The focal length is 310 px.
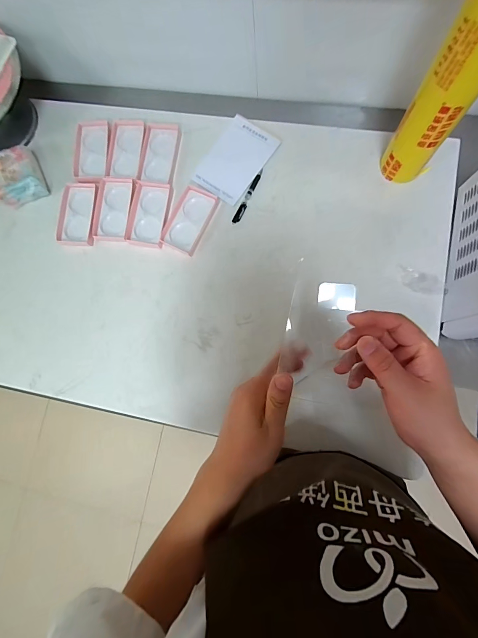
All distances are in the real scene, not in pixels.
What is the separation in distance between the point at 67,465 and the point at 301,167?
2088mm

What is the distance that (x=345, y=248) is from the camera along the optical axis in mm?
661

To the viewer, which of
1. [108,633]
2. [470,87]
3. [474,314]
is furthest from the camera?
[474,314]

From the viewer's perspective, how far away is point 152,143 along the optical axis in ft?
2.418

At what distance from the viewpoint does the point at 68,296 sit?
741mm

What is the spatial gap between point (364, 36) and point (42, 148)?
774 mm

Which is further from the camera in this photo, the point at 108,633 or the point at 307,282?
the point at 307,282

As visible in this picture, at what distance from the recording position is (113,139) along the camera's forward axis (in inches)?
29.45

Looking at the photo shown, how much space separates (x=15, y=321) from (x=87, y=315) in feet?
0.599

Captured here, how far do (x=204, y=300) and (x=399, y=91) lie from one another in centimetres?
58.5

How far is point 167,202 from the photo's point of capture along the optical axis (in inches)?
27.92

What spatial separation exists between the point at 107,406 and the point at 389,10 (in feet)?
3.056

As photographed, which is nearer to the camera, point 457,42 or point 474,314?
point 457,42

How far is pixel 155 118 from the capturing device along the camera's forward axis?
746mm

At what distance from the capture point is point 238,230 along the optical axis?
0.698 meters

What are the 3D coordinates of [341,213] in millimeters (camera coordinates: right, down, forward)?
(220, -225, 664)

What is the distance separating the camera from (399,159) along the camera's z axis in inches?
24.35

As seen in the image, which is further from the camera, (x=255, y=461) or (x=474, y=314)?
(x=474, y=314)

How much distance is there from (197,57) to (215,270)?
51.5 centimetres

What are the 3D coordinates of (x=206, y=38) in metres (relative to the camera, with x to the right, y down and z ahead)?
(-0.072, -0.627, 0.693)

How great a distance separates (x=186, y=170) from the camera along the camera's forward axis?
2.350 feet

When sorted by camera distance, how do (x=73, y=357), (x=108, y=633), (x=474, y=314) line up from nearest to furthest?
(x=108, y=633), (x=474, y=314), (x=73, y=357)

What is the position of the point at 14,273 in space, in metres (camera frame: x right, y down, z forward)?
(-0.537, -0.108, 0.742)
